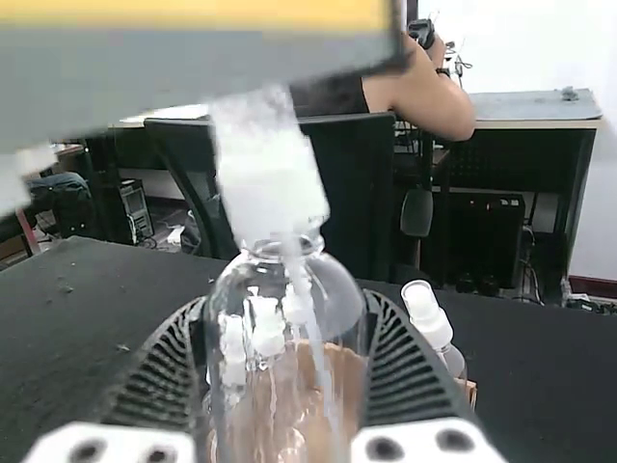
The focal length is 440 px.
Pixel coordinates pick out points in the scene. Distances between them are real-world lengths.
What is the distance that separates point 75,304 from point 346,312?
0.569m

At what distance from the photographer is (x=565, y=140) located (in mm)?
1526

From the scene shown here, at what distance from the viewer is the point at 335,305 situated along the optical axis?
0.374 ft

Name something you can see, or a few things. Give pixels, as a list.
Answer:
- clear bottle [283, 367]

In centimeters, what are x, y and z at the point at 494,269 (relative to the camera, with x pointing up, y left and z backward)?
(-16.5, -73.5, -168.1)

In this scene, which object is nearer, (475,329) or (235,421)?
(235,421)

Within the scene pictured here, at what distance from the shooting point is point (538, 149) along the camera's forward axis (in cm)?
157.7

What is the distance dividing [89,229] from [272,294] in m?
2.111

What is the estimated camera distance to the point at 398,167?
1.260 meters

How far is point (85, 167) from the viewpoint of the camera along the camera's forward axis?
2.171m

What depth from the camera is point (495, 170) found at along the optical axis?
5.487ft

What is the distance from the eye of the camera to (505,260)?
1.646 meters

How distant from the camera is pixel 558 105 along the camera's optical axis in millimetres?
1561

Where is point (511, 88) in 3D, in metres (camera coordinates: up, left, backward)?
(0.601, -0.909, -1.910)

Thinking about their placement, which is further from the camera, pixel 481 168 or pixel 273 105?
pixel 481 168

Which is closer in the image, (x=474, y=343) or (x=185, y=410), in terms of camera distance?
(x=185, y=410)

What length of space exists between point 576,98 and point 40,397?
1.846 meters

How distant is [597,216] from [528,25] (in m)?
0.840
